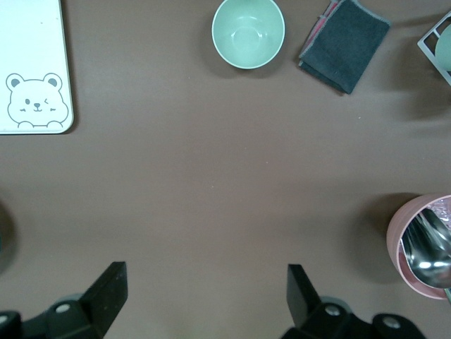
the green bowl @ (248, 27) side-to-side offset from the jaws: 5.1 centimeters right
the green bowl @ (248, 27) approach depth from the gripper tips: 34.5 centimeters
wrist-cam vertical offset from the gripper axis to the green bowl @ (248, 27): 27.1 centimeters up
